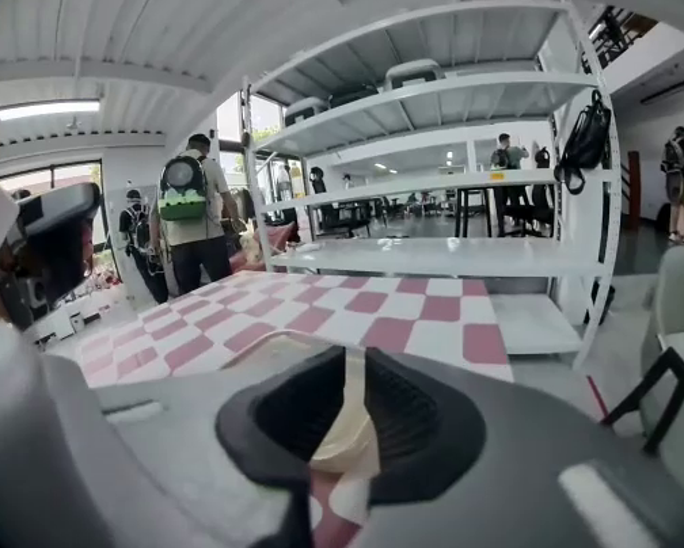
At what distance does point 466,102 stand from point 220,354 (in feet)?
4.665

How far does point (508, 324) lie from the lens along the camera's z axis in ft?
3.462

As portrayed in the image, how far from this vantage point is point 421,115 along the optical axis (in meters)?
0.959

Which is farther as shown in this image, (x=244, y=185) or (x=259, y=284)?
(x=244, y=185)

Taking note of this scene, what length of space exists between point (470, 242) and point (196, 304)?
1480 millimetres

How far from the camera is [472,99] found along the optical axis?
2.317 ft

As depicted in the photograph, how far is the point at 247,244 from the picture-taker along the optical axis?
208.9 cm

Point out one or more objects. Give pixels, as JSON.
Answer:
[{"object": "container", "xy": [345, 429]}]

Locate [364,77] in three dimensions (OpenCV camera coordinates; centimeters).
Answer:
(14.4, -141.4, 107.6)

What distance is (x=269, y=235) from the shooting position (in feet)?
6.791

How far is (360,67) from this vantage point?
93.9 cm

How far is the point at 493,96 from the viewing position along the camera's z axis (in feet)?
2.118

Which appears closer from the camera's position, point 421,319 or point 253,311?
point 421,319

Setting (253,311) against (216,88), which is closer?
(253,311)

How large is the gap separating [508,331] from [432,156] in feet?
25.382

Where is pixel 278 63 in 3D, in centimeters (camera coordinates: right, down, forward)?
(-76.8, -232.5, 153.7)

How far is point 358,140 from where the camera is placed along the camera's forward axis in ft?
4.633

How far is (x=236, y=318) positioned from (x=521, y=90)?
1.423 metres
